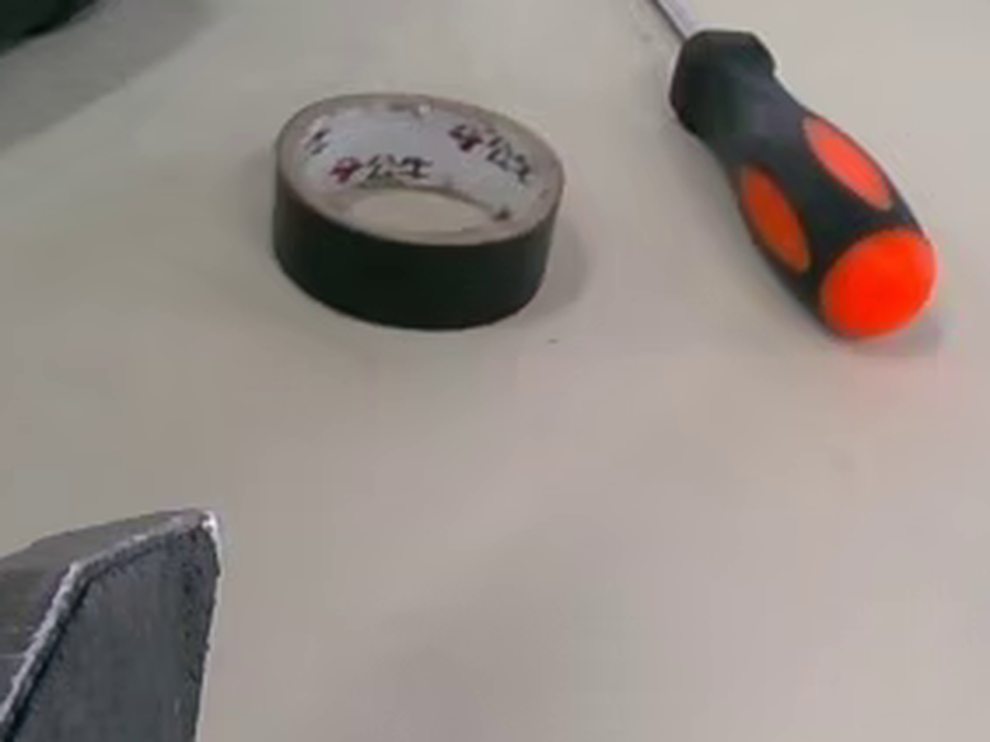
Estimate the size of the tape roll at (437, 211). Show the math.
True size ≈ 5.0 cm
Edges: (278, 205), (554, 217)
Size in the image = √((554 − 278)² + (217 − 205)²) = 276 px
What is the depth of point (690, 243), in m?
0.30
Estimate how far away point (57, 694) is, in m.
0.07
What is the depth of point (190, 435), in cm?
22.6
